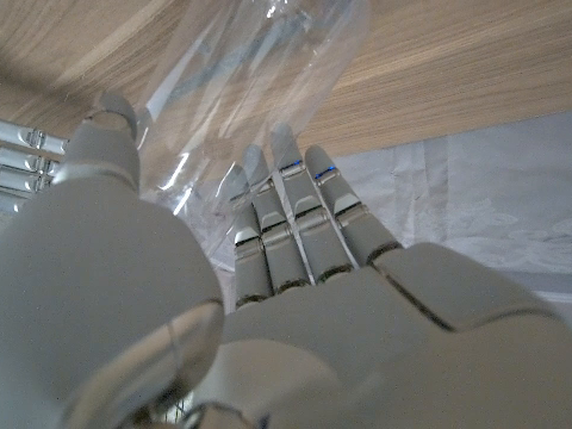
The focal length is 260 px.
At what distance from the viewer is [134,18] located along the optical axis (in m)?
0.23

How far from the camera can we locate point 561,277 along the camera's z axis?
1.071 feet

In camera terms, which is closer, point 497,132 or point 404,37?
point 404,37

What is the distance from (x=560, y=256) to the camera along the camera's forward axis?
0.33 metres

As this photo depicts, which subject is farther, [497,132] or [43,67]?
[497,132]

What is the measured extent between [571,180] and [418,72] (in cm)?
21.6

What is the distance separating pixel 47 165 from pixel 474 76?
0.47 metres

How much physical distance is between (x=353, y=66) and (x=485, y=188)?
23.7cm

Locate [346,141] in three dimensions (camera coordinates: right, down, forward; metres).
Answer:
(0.091, -0.105, 0.435)

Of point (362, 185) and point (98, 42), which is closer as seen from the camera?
point (98, 42)

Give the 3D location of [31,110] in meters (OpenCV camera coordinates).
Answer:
(-0.374, -0.141, 0.351)

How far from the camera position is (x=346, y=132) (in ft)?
1.35

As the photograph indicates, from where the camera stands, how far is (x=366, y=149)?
459mm

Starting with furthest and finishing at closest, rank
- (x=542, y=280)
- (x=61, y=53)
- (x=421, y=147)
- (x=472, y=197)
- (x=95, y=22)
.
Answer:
1. (x=421, y=147)
2. (x=472, y=197)
3. (x=542, y=280)
4. (x=61, y=53)
5. (x=95, y=22)

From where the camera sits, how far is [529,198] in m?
0.36

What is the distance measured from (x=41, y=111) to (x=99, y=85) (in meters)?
0.14

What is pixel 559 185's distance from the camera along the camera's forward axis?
350 mm

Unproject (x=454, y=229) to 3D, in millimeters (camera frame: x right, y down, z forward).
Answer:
(222, 19, 384)

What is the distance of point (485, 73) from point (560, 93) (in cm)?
10.4

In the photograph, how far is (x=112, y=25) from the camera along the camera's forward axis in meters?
0.24

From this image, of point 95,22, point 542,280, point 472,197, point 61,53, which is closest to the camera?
point 95,22

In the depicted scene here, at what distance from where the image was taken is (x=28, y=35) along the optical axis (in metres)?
0.24

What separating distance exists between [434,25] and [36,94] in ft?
1.53
